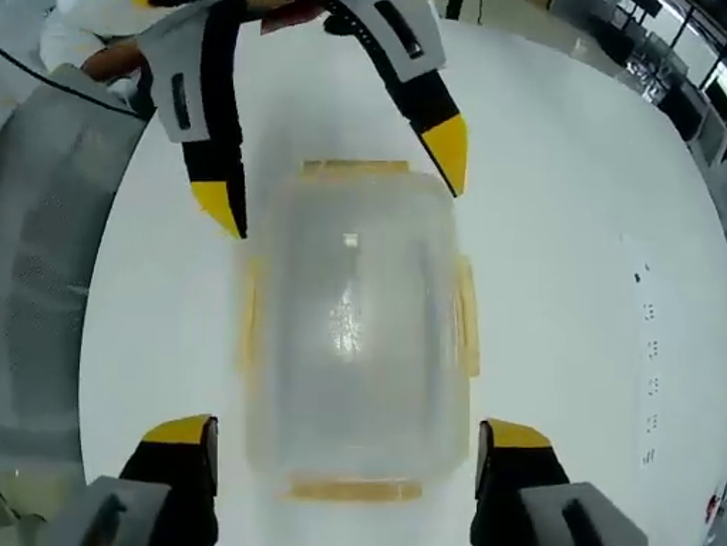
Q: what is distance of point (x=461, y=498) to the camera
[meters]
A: 0.168
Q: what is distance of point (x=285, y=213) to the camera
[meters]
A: 0.234
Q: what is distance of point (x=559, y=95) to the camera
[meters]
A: 0.325
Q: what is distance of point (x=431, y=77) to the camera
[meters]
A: 0.096
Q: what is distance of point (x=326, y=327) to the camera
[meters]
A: 0.207
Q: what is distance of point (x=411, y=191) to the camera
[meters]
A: 0.245
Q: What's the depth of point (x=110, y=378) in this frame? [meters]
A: 0.181
